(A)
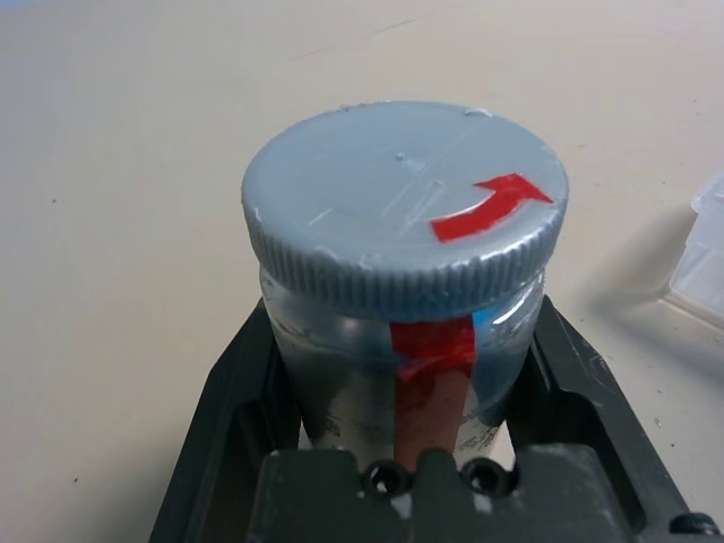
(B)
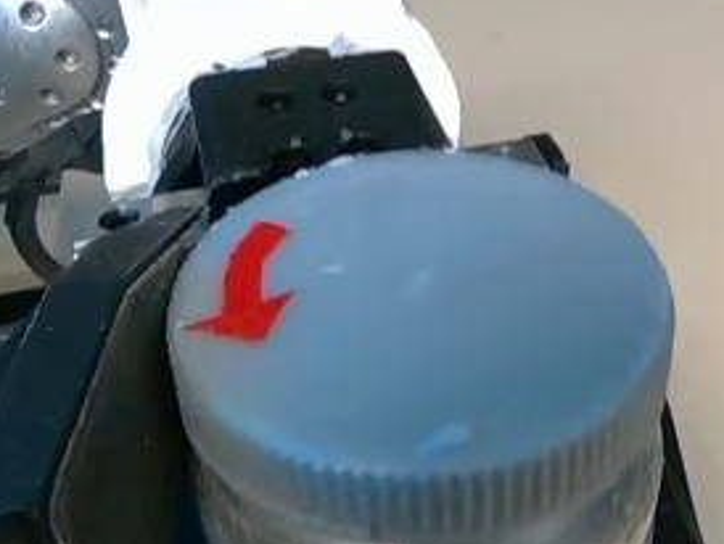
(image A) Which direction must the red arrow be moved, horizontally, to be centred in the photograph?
left
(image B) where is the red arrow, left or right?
left
